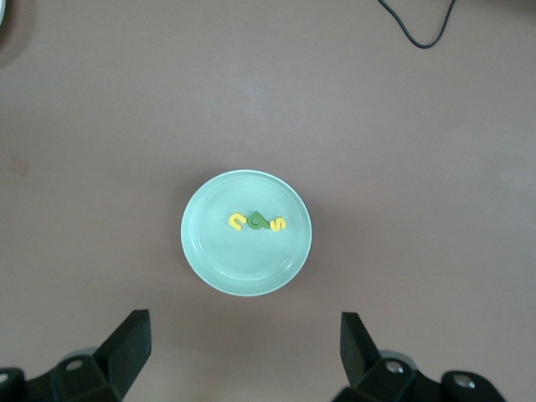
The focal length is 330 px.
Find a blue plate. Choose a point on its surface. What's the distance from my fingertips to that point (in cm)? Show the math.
Where the fingertips would meet: at (248, 320), depth ~ 16.4 cm
Blue plate: at (249, 257), depth ~ 51.7 cm
Forward = object depth - fingertip depth = 51.7 - 16.4 = 35.3 cm
Right of the fingertips ~ -2.1 cm
Down from the fingertips ~ 2.8 cm
Total distance = sqrt(forward**2 + right**2 + down**2) = sqrt(35.3**2 + (-2.1)**2 + 2.8**2) = 35.5 cm
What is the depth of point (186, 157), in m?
0.494
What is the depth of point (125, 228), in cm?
51.3
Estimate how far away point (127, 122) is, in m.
0.483
